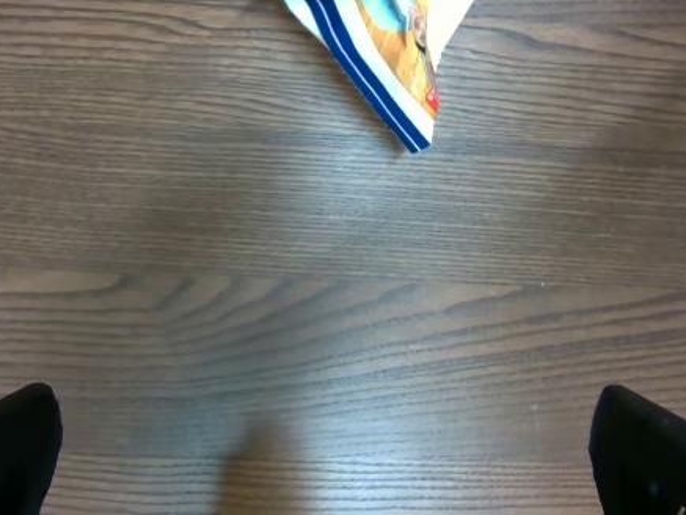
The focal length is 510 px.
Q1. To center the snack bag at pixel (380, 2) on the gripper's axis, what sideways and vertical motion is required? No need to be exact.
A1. 3 centimetres right, 6 centimetres up

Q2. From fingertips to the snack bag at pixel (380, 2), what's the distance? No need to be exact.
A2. about 21 centimetres

